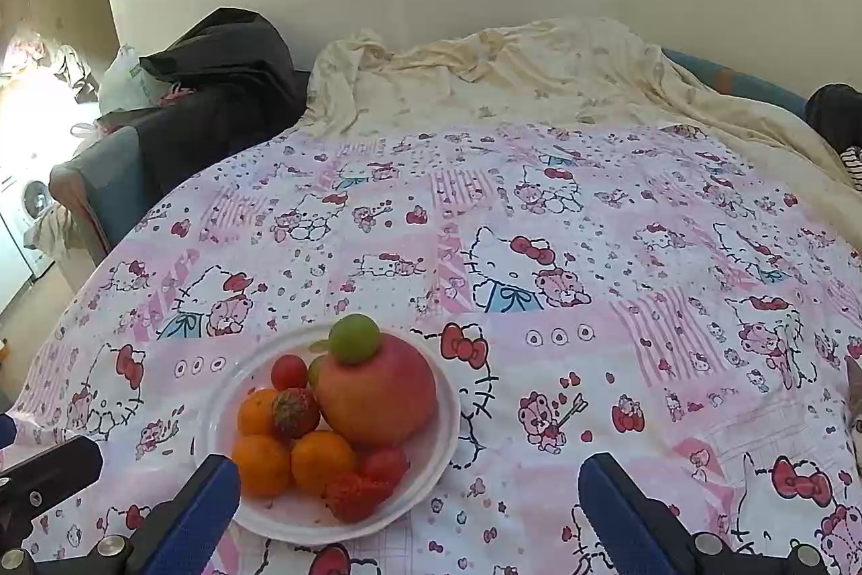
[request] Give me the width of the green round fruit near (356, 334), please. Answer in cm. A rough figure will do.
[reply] 3 centimetres.
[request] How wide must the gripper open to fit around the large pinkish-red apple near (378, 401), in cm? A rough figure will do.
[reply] 8 centimetres.
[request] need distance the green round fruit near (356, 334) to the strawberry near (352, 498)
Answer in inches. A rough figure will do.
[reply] 4 inches.
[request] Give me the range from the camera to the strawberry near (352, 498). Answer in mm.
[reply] 227 millimetres.
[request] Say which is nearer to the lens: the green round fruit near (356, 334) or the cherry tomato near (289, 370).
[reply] The green round fruit.
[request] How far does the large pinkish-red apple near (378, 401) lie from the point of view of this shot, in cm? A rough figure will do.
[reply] 25 centimetres.
